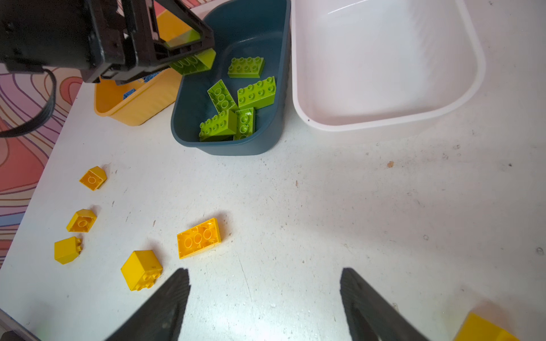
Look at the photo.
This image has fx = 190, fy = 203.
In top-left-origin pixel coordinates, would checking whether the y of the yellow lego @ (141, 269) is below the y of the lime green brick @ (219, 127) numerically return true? no
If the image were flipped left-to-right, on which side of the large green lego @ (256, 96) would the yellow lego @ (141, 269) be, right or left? right
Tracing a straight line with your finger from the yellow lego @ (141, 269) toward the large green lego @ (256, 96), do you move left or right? right
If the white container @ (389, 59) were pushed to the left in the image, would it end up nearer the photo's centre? yes
